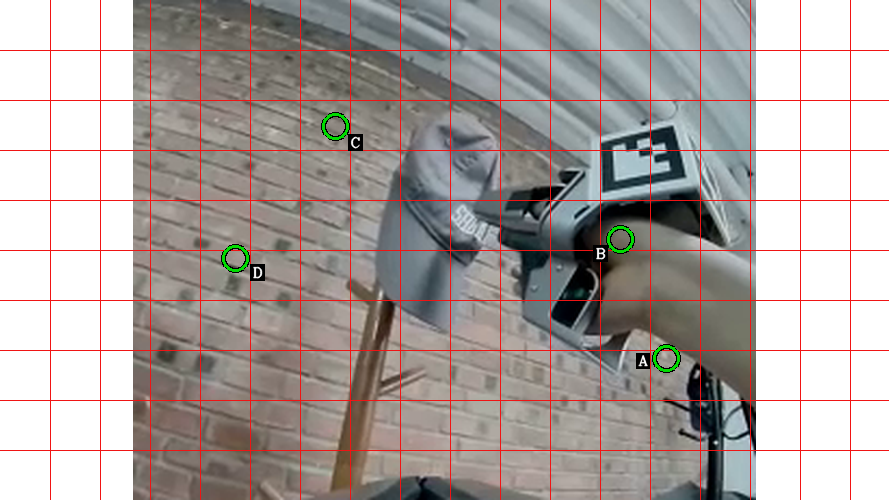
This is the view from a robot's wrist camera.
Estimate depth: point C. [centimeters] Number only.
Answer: 91.9
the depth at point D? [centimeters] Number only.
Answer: 62.7
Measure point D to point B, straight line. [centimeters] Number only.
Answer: 70.4
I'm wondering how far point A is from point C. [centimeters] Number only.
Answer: 157.5
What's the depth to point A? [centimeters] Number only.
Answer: 126.1
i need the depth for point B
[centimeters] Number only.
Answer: 19.6
